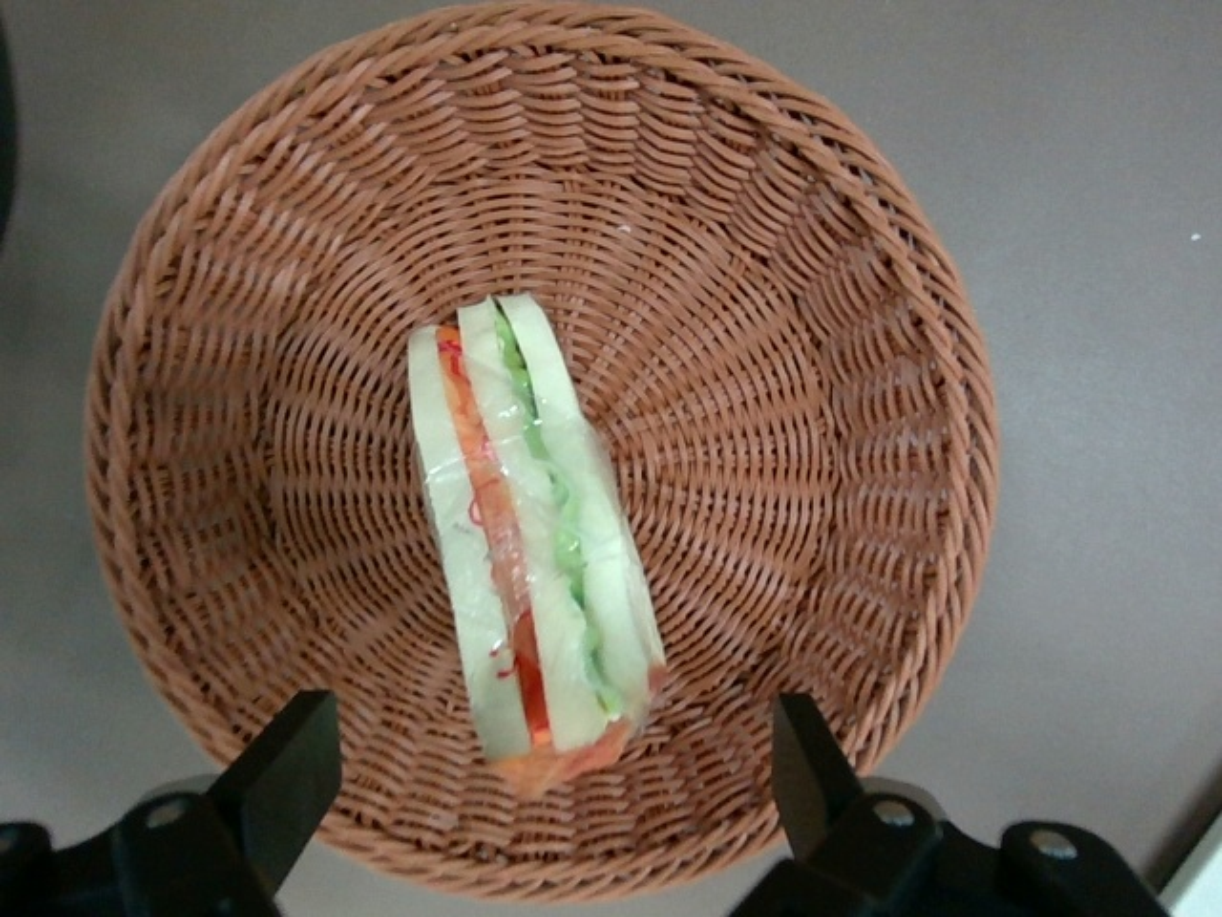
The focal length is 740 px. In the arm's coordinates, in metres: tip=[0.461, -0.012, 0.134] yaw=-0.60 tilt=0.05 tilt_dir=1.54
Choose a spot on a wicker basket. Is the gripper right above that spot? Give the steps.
Wicker basket: at (802, 287)
Where the gripper would land: (566, 682)
Offset right in the picture ≈ 0.078 m
Offset up in the picture ≈ 0.103 m
Picture right, in the arm's axes = (cos(yaw), sin(yaw)) = (cos(-0.60), sin(-0.60)) = (0.825, -0.565)
Picture up, in the arm's axes = (-sin(yaw), cos(yaw)) = (0.565, 0.825)
Move = offset right × picture right + offset up × picture up = 0.078 × (0.825, -0.565) + 0.103 × (0.565, 0.825) = (0.123, 0.041) m
Target = tip + move = (0.461, -0.012) + (0.123, 0.041) = (0.584, 0.029) m
Length of the move = √(0.123² + 0.041²) = 0.130 m
Lined up (within 0.02 m)? 0.130 ≥ 0.02, so no
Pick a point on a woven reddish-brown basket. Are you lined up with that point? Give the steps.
Woven reddish-brown basket: at (802, 344)
Where the gripper would land: (566, 682)
Offset right in the picture ≈ 0.079 m
Offset up in the picture ≈ 0.083 m
Picture right, in the arm's axes = (cos(yaw), sin(yaw)) = (cos(-0.60), sin(-0.60)) = (0.825, -0.565)
Picture up, in the arm's axes = (-sin(yaw), cos(yaw)) = (0.565, 0.825)
Move = offset right × picture right + offset up × picture up = 0.079 × (0.825, -0.565) + 0.083 × (0.565, 0.825) = (0.112, 0.024) m
Target = tip + move = (0.461, -0.012) + (0.112, 0.024) = (0.573, 0.012) m
Length of the move = √(0.112² + 0.024²) = 0.115 m
Lined up (within 0.02 m)? 0.115 ≥ 0.02, so no
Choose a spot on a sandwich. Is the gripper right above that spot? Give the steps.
Sandwich: at (535, 554)
Where the gripper would land: (566, 682)
Offset right in the picture ≈ -0.009 m
Offset up in the picture ≈ 0.027 m
Picture right, in the arm's axes = (cos(yaw), sin(yaw)) = (cos(-0.60), sin(-0.60)) = (0.825, -0.565)
Picture up, in the arm's axes = (-sin(yaw), cos(yaw)) = (0.565, 0.825)
Move = offset right × picture right + offset up × picture up = -0.009 × (0.825, -0.565) + 0.027 × (0.565, 0.825) = (0.008, 0.027) m
Target = tip + move = (0.461, -0.012) + (0.008, 0.027) = (0.469, 0.015) m
Length of the move = √(0.008² + 0.027²) = 0.028 m
Lined up (within 0.02 m)? 0.028 ≥ 0.02, so no
